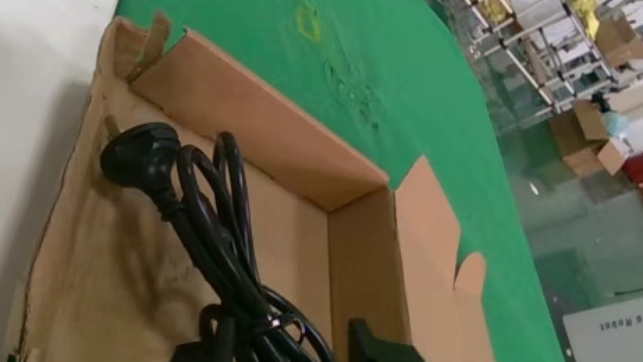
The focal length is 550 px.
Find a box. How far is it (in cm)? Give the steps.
Position in the image: (589, 149)
Edge pixels: (568, 111), (601, 170)
Size in pixels = sqrt((601 - 568)**2 + (170 - 111)**2) = 68 px
Physical size ~ 60.1 cm
Distance = focal length * physical size / size in pixels = 550 * 60.1 / 68 = 486.1 cm
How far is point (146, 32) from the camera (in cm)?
26.3
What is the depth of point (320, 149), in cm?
33.2
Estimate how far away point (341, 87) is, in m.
0.49
